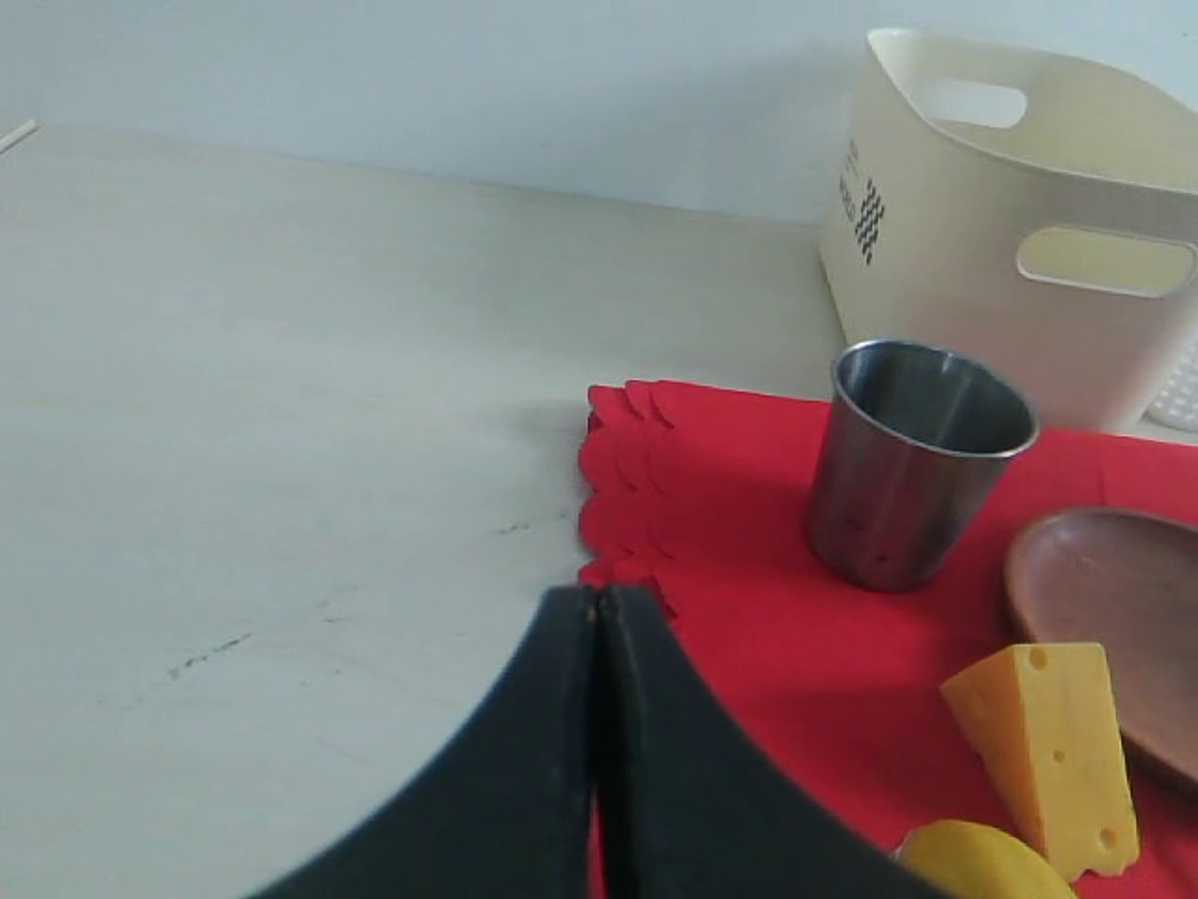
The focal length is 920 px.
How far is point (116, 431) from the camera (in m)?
0.391
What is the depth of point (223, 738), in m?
0.282
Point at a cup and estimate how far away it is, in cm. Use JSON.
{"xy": [918, 457], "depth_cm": 31.7}
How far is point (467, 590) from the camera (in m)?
0.341
